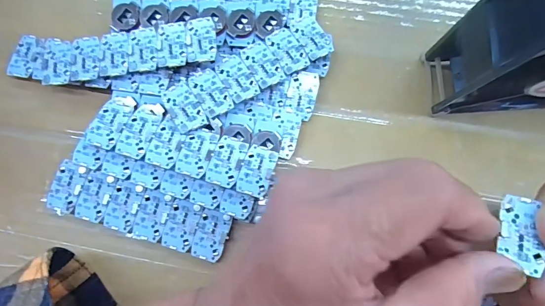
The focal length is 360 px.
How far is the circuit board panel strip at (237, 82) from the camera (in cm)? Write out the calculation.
Edges: (169, 115), (323, 29)
True size ≈ 10.7 cm
Size in the image = √((323 − 169)² + (115 − 29)²) = 176 px
Depth = focal length × true size / size in the image = 360 × 10.7 / 176 = 21.9 cm
